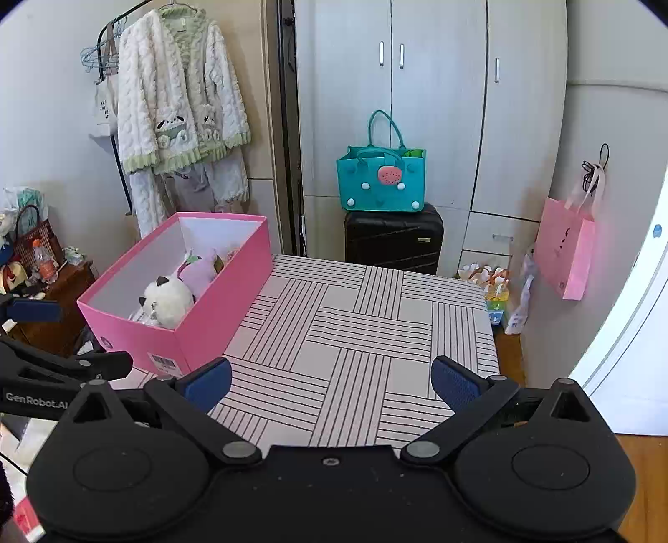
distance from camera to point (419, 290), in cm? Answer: Looks like 53.7 cm.
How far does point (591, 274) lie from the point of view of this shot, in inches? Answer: Somewhere near 27.4 in.
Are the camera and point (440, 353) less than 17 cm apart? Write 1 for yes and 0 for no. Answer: 0
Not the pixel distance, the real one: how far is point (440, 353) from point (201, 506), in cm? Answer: Looks like 42.8 cm.
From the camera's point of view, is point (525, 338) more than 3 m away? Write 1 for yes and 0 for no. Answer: 0
